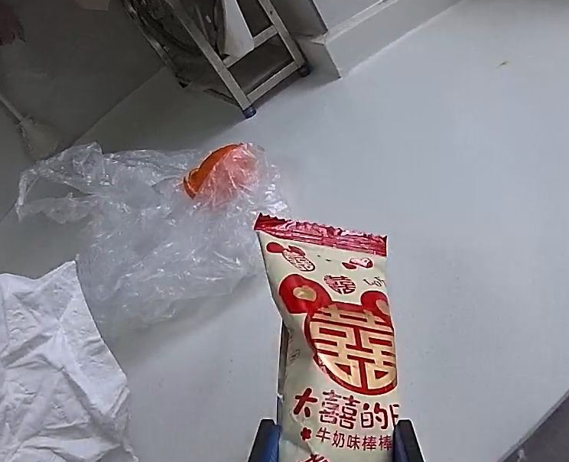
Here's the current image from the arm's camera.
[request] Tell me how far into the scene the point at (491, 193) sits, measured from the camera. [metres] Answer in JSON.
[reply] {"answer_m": 0.257}
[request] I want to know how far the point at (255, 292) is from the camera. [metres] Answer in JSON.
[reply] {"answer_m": 0.293}
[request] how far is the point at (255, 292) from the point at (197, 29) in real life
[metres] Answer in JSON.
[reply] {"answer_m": 0.250}
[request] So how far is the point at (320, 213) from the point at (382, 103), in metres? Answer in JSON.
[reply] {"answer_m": 0.120}
